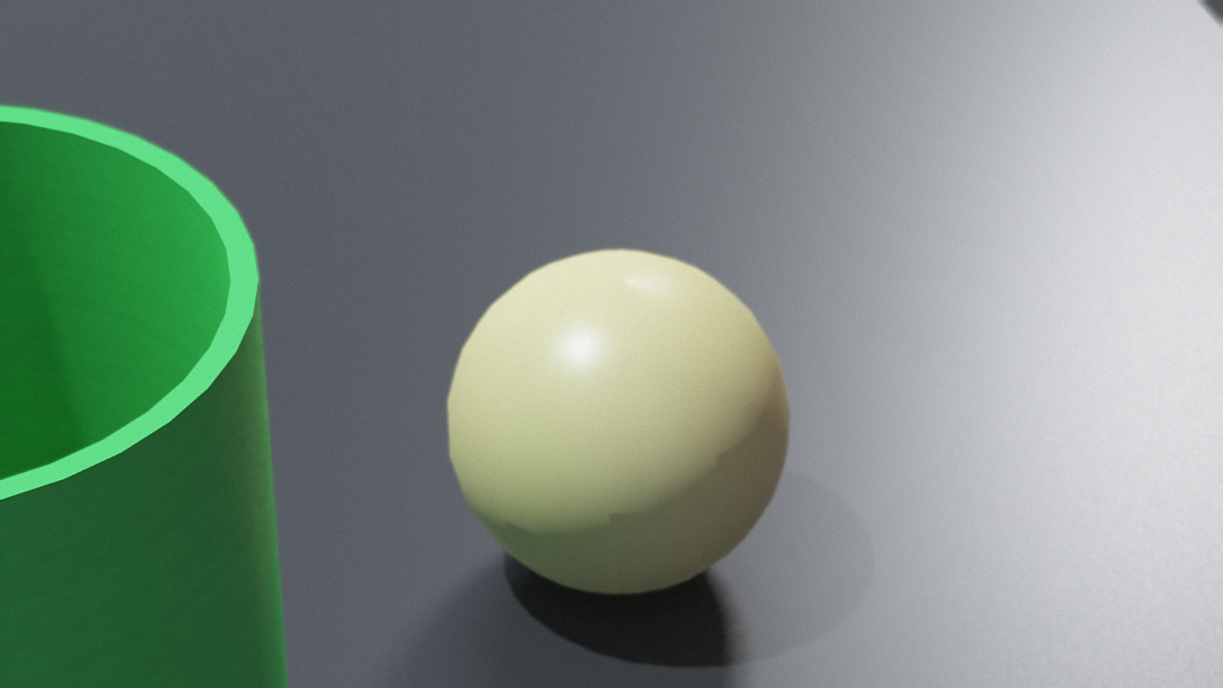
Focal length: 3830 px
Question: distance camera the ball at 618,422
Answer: 19.6 inches

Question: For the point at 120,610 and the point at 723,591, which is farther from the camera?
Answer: the point at 723,591

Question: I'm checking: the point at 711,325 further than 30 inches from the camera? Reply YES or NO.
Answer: NO

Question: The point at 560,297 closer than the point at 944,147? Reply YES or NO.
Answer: YES

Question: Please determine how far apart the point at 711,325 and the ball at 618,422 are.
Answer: 0.8 inches

